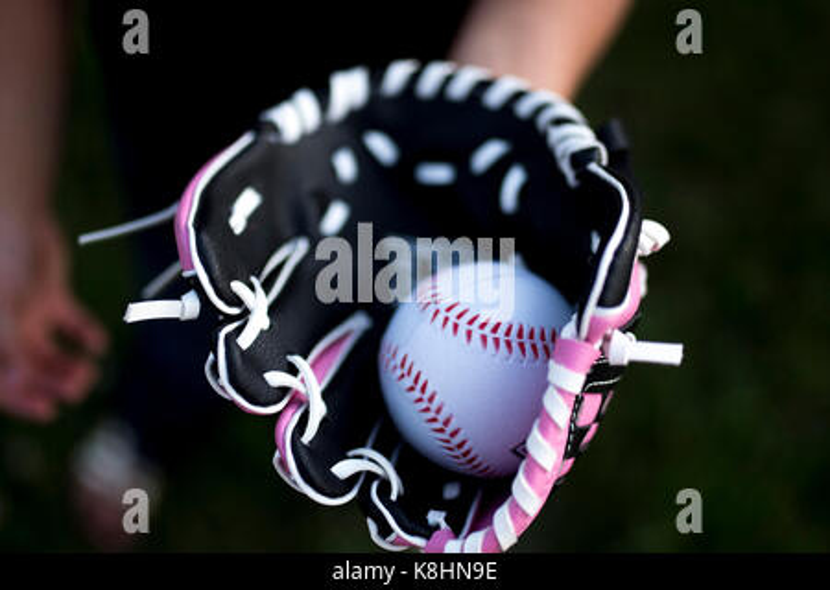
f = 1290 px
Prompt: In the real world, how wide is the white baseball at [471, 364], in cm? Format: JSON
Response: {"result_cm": 7.3}

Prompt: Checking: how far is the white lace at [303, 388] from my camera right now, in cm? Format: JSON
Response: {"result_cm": 43.8}

